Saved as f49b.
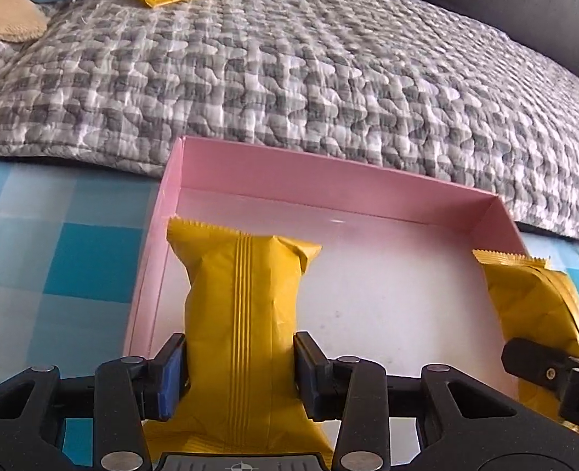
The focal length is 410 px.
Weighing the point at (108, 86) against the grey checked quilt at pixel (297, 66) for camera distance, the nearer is the point at (108, 86).
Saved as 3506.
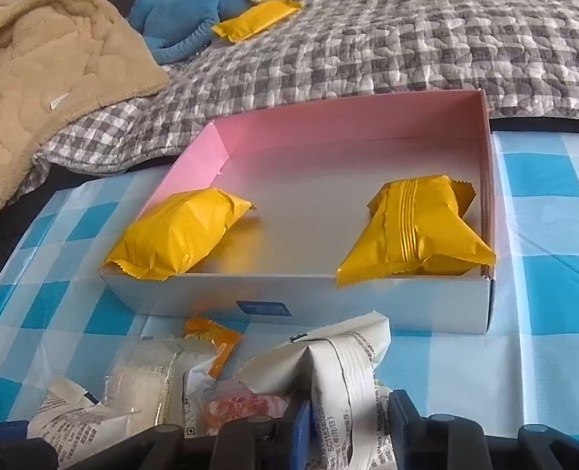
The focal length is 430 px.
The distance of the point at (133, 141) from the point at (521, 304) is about 462 mm.
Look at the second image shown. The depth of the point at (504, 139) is 317 mm.
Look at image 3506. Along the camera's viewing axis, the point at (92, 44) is 723 mm out.
